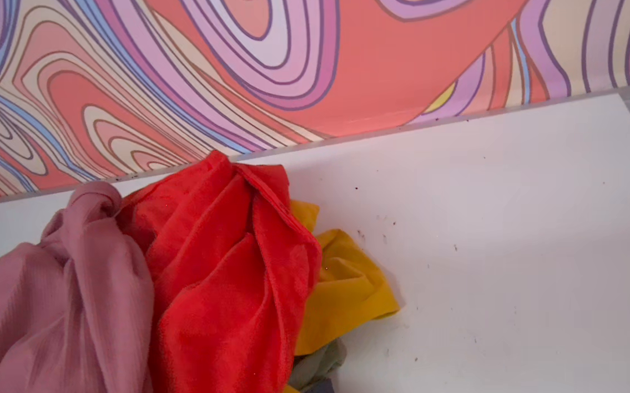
- the point at (x=12, y=267) vs the point at (x=231, y=372) closest: point at (x=231, y=372)
- estimated depth of the point at (x=195, y=227) (cm): 25
- nearer the camera, the point at (x=486, y=93) or the point at (x=368, y=349): point at (x=368, y=349)
- camera depth of the point at (x=535, y=142) (cm): 40
- lens-to-point at (x=121, y=140) distance (cm): 65
- line length the point at (x=121, y=140) to the point at (x=535, y=142) (cm): 60
- the point at (x=368, y=349) → the point at (x=195, y=227) length (cm): 17
- real distance the point at (x=486, y=93) to the point at (x=231, y=372) (cm): 44
